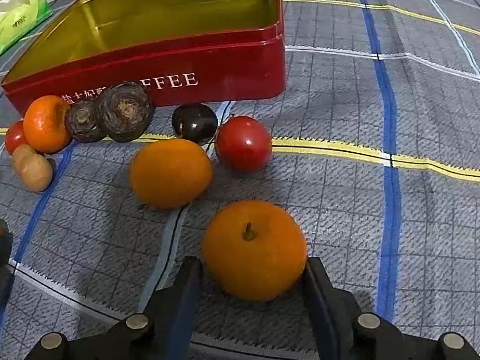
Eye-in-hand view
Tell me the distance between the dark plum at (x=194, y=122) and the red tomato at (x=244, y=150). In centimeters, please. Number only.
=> 3.6
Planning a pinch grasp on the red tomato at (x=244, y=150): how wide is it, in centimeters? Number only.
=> 2.9
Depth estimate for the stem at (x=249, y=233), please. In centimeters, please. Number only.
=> 10.6
